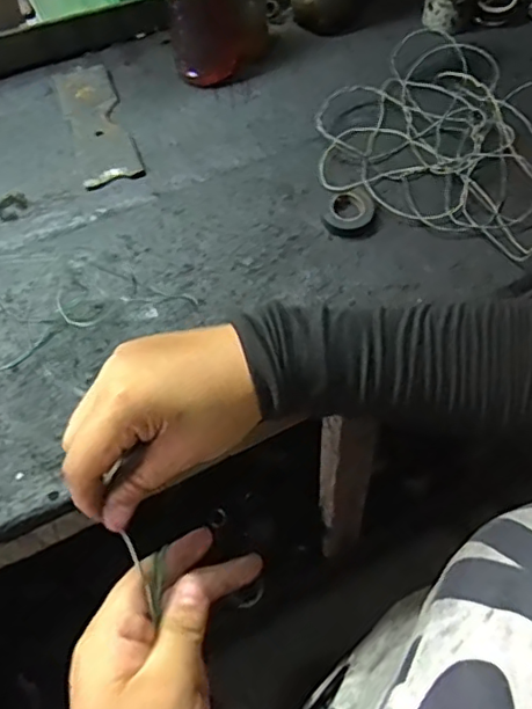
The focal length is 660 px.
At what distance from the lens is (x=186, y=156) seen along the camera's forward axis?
30.56 inches

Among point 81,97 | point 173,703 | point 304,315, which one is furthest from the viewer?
point 81,97

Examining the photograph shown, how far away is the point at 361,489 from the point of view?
1.08 metres

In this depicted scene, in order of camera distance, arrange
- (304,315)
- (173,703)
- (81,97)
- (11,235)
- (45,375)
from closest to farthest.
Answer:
(173,703) < (304,315) < (45,375) < (11,235) < (81,97)

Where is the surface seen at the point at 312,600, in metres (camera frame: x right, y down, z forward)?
(0.084, 0.423, 1.227)

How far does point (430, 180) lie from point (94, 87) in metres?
0.46

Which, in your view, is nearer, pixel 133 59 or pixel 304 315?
pixel 304 315

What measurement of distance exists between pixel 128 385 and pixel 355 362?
113mm

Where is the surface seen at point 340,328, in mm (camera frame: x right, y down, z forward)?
(39, -15, 347)

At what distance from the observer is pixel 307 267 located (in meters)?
0.70

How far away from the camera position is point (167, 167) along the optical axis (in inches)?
30.37

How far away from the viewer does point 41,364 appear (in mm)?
666

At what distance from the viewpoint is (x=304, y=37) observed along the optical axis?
0.90 m

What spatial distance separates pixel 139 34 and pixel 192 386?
754mm

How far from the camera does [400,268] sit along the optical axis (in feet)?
2.25

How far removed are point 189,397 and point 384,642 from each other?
18.2 centimetres

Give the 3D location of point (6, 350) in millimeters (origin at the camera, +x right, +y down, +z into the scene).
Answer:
(-253, -8, 666)

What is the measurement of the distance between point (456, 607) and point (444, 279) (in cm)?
46.4

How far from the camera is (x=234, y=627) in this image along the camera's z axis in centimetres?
121.2

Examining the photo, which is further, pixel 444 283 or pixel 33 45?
pixel 33 45

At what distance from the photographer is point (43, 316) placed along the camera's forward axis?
679mm

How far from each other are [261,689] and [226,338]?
105.4 cm
